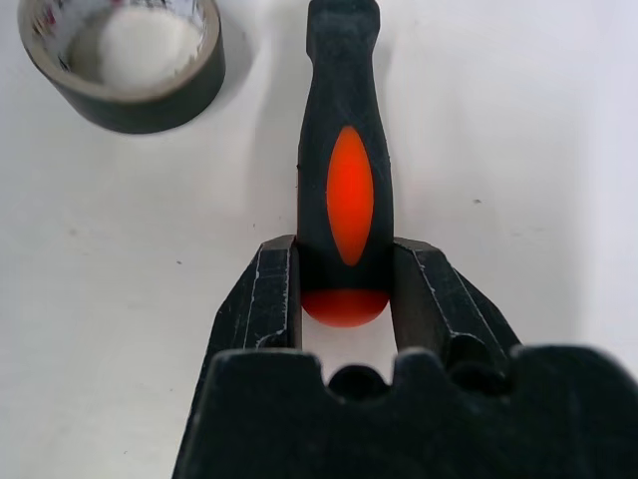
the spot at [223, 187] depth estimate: 11.0 cm
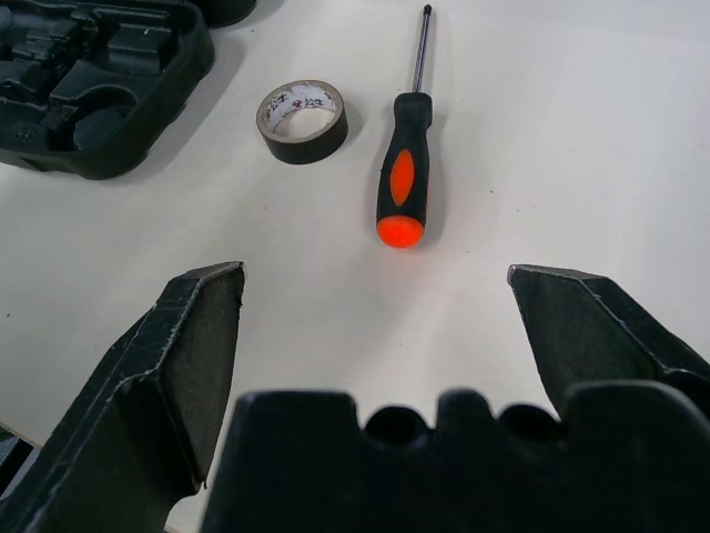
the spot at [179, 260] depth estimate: 24.1 cm
